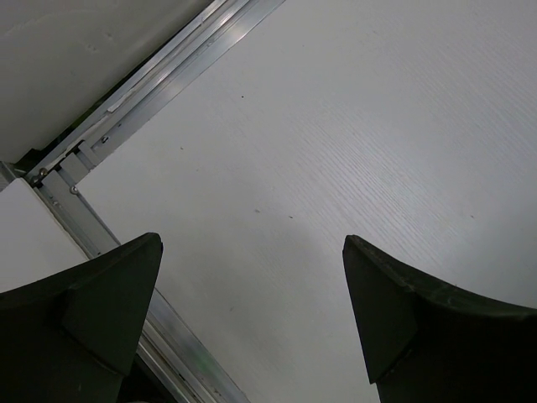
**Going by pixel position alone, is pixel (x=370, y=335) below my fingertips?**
Yes.

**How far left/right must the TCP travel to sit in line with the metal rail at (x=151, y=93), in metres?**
Left by 0.125m.

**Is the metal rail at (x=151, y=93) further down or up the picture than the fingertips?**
Up.

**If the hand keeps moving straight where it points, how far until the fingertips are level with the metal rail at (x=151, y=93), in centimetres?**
25.7cm.

